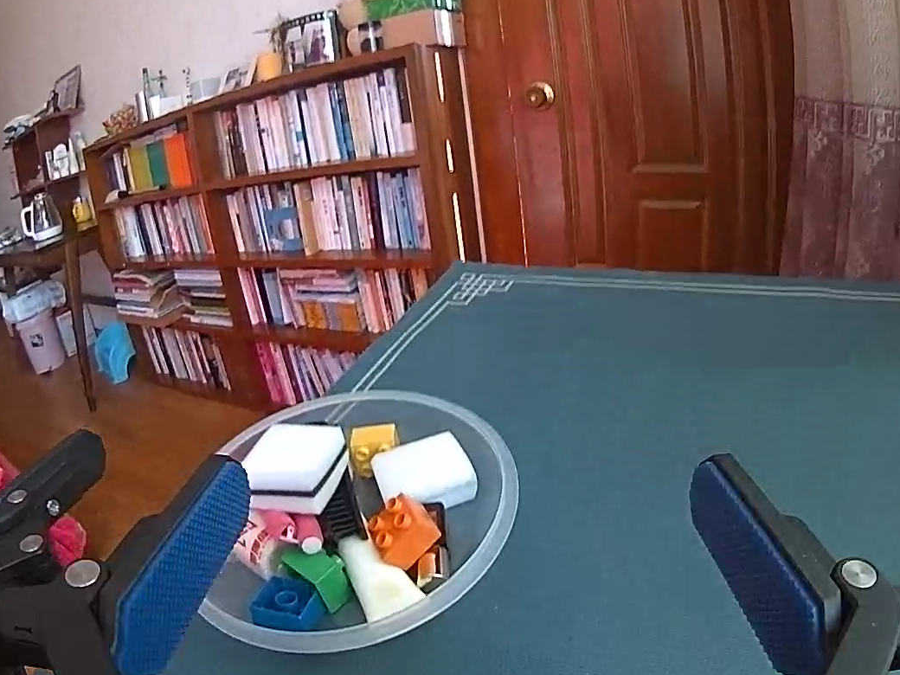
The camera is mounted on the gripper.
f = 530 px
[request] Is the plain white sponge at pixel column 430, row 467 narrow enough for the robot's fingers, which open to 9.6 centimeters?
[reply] Yes.
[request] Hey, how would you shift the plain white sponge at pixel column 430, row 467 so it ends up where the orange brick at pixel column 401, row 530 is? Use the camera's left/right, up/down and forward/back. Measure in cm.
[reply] left 1.3; down 2.0; back 5.4
